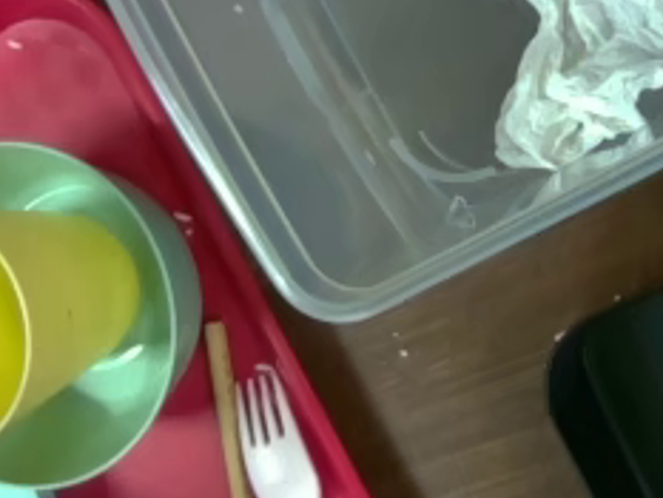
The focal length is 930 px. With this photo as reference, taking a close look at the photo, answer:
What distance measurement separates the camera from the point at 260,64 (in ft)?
0.98

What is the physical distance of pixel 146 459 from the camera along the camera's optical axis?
0.37m

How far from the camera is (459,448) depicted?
1.107ft

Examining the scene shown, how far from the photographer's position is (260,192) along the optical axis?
0.803 ft

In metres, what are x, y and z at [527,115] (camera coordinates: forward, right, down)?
(0.283, 0.062, -0.042)

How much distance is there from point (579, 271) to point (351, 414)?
100mm

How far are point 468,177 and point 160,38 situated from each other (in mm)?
121

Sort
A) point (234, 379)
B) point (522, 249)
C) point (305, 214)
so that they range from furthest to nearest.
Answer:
point (234, 379), point (522, 249), point (305, 214)

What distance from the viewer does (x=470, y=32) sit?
1.020 feet

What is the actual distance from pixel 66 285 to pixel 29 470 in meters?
0.08

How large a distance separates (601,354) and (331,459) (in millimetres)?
106

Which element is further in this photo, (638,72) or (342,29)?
(342,29)

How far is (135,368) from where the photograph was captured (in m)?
0.34

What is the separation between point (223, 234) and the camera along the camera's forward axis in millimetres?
342

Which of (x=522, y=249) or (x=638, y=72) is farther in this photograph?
(x=522, y=249)

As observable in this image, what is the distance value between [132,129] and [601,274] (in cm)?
18.2

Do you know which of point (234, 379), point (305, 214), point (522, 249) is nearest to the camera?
point (305, 214)

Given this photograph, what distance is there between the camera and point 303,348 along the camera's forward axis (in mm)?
351

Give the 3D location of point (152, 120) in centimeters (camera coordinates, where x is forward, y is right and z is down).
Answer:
(34.9, -6.5, -4.8)

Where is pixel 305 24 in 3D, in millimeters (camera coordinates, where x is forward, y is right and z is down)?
(328, -8, -80)

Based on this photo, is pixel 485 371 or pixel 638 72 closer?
pixel 638 72

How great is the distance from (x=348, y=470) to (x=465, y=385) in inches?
2.04

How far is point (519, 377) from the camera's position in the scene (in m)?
0.33
